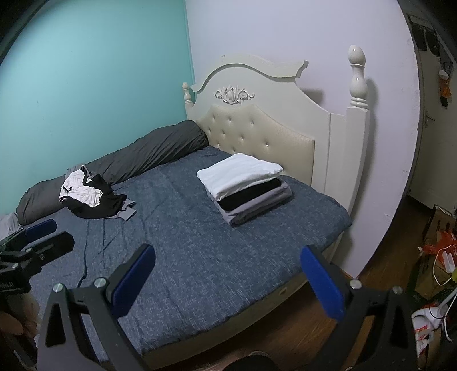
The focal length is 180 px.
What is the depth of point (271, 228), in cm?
51.6
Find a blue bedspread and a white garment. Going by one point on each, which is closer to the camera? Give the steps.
Blue bedspread: at (213, 268), depth ≈ 43.3 cm
White garment: at (240, 171), depth ≈ 56.2 cm
Comparison: 43.3 < 56.2
Closer to the camera: blue bedspread
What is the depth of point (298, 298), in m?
0.719
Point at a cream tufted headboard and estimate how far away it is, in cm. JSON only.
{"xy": [250, 107], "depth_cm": 73.1}
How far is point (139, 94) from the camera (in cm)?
103.1
